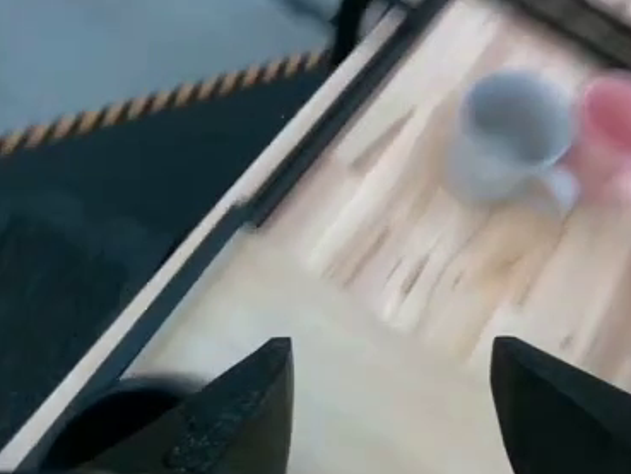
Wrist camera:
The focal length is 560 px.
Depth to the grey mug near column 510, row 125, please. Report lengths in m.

Roughly 0.572 metres

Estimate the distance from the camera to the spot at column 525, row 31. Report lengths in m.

Roughly 0.709 metres

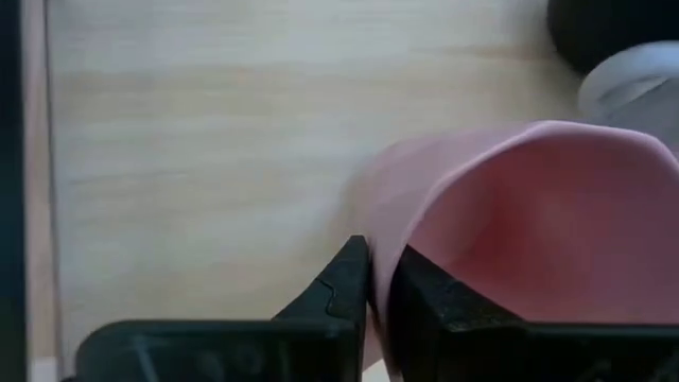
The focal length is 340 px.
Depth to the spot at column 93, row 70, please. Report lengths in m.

Roughly 0.180 metres

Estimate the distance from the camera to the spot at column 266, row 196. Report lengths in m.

Roughly 0.184 metres

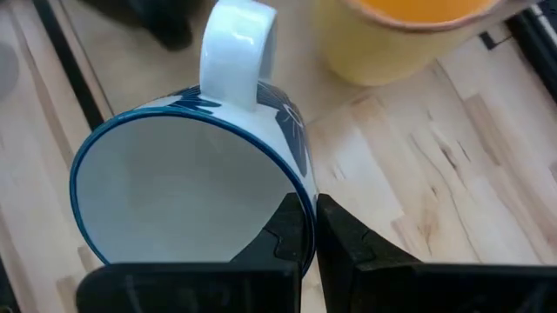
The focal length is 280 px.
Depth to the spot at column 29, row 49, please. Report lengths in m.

Roughly 0.401 metres

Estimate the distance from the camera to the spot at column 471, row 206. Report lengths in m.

Roughly 0.340 metres

